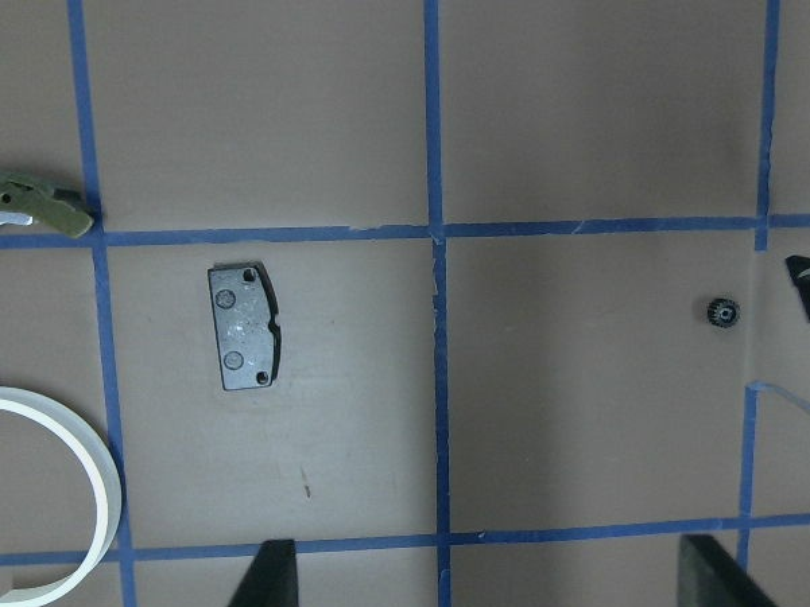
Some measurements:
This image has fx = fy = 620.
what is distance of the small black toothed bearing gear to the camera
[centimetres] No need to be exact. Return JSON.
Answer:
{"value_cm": 47}
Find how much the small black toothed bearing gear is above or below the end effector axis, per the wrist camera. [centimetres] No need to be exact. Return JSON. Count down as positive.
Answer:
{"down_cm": -3}
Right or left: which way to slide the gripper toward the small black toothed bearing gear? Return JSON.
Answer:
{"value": "right"}
